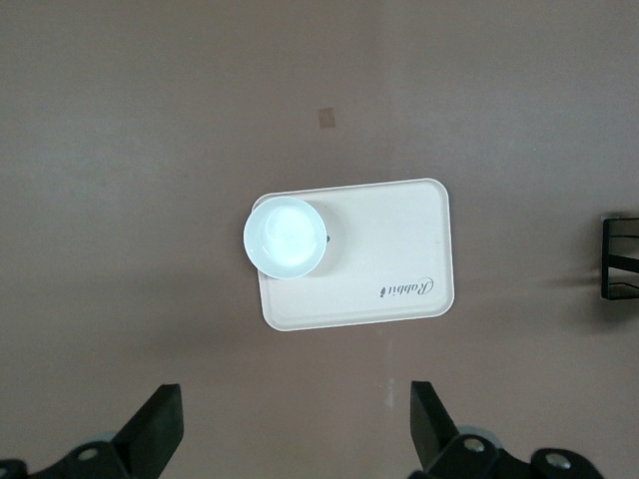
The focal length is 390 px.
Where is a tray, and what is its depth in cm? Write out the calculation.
Location: (399, 250)
Opposite edges: (348, 186), (361, 323)
Span in pixels = sqrt((361 - 348)**2 + (323 - 186)**2) = 138 px
Physical span ~ 22.0 cm
Depth = focal length * physical span / span in pixels = 390 * 22.0 / 138 = 62.2 cm
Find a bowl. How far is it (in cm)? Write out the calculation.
Location: (287, 237)
Opposite edges: (244, 238), (327, 238)
Span in pixels = 327 - 244 = 83 px
Physical span ~ 12.2 cm
Depth = focal length * physical span / span in pixels = 390 * 12.2 / 83 = 57.3 cm
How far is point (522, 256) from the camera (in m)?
0.616
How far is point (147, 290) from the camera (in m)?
0.619
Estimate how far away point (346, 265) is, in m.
0.615
